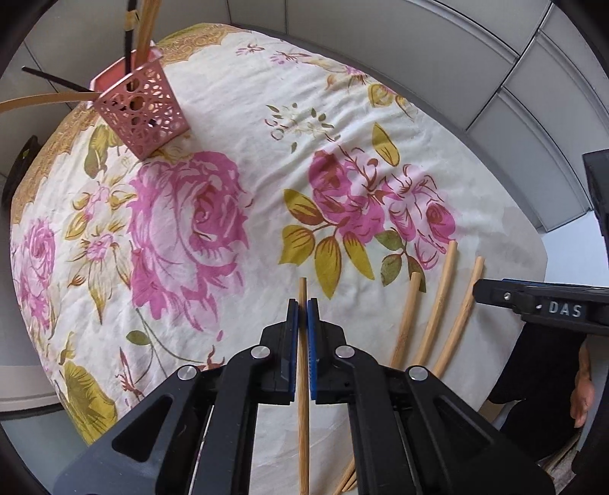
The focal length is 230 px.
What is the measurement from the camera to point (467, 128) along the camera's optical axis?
19.08 inches

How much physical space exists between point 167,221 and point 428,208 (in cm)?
23.0

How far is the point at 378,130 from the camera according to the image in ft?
0.674

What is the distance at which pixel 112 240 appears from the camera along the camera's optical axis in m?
0.175

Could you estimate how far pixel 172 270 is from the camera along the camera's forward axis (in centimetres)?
17.0

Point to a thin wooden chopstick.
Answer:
(303,380)

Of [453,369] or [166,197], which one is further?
[166,197]

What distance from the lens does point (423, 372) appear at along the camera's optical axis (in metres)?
0.064

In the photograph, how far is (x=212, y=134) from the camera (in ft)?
0.677

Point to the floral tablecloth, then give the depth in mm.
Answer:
(243, 99), 220 mm

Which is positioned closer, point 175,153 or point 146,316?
point 146,316

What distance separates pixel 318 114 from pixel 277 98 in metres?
0.053

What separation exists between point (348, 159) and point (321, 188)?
0.040 m

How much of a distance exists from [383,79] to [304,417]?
32.92 inches

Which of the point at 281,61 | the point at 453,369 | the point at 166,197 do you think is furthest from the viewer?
the point at 281,61

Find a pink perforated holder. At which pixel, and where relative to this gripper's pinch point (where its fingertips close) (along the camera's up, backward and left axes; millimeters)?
(142, 110), offset (162, -18, 149)

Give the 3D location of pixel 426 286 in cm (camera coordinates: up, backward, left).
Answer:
(-3.0, -16.8, -9.8)

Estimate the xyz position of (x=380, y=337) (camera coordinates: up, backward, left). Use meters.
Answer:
(-0.065, -0.159, -0.056)

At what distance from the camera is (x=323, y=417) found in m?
0.142

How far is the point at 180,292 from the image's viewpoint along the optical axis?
0.544 ft
